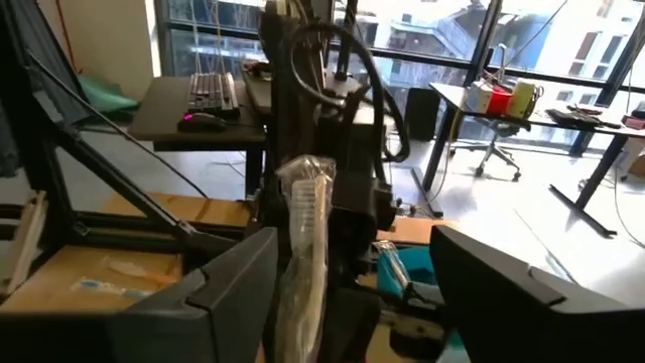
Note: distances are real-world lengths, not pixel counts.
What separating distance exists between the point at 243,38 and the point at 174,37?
67.2cm

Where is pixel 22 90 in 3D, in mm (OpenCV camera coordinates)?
(-401, -119, 424)

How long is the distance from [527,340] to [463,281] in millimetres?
23

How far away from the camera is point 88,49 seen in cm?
293.8

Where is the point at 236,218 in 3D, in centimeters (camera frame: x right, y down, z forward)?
(-18.8, 7.6, 66.4)

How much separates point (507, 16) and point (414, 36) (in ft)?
2.865

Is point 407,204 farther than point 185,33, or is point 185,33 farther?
point 185,33

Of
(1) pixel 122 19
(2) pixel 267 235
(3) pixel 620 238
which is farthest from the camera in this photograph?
(1) pixel 122 19

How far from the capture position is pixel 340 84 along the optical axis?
124.1cm

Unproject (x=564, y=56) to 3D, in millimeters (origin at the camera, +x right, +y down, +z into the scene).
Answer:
(2368, -1244, 3248)

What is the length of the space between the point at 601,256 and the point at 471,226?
33.67 inches

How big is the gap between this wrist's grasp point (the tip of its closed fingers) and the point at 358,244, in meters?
0.108

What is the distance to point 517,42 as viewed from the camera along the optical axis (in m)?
3.184

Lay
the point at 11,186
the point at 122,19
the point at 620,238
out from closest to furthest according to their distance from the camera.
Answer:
the point at 11,186 < the point at 620,238 < the point at 122,19

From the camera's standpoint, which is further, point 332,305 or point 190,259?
point 190,259

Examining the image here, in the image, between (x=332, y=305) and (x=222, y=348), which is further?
(x=332, y=305)

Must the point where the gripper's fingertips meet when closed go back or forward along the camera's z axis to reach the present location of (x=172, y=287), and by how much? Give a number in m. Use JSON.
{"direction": "back", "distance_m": 0.045}

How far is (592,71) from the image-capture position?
330.5cm

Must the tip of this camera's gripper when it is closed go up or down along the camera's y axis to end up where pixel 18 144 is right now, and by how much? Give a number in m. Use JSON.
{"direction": "up", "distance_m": 0.070}

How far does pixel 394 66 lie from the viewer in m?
3.316

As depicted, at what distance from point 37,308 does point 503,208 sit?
2805 mm

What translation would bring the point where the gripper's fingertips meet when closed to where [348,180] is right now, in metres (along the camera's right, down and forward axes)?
(0.002, -0.019, 0.097)

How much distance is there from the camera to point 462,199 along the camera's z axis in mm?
2653

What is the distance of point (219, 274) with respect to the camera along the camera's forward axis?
7.0 centimetres

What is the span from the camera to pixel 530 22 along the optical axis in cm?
310.2

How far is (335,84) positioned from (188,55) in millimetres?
2596

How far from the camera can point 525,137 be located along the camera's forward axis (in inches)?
138.97
